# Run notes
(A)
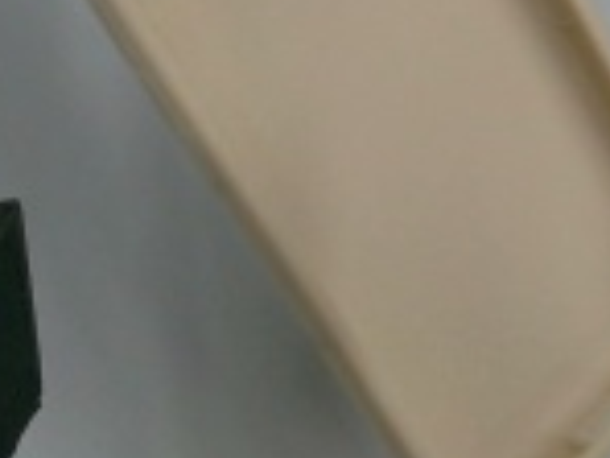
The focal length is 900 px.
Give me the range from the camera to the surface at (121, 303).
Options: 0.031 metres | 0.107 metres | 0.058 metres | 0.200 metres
0.200 metres
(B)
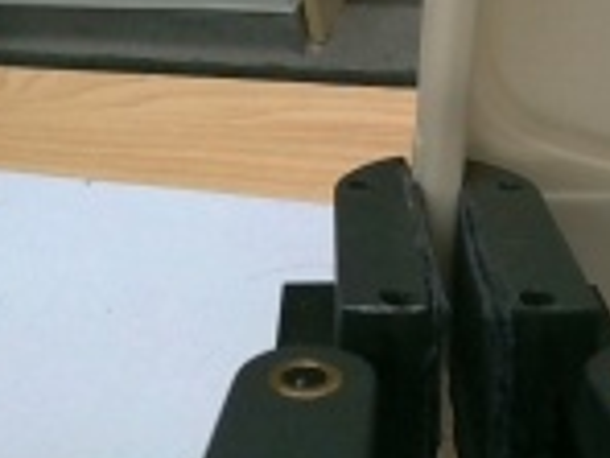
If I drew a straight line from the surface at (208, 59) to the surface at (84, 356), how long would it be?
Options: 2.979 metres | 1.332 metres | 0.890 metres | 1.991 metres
1.332 metres
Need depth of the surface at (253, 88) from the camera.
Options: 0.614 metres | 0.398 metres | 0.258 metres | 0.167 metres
0.398 metres
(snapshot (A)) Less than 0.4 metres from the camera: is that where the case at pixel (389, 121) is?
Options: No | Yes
Yes
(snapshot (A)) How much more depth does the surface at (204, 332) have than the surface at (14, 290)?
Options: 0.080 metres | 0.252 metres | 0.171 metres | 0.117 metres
0.117 metres
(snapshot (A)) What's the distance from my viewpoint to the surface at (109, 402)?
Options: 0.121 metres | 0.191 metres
0.191 metres
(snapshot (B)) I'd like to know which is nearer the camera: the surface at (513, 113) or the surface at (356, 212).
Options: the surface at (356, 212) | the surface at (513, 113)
the surface at (356, 212)
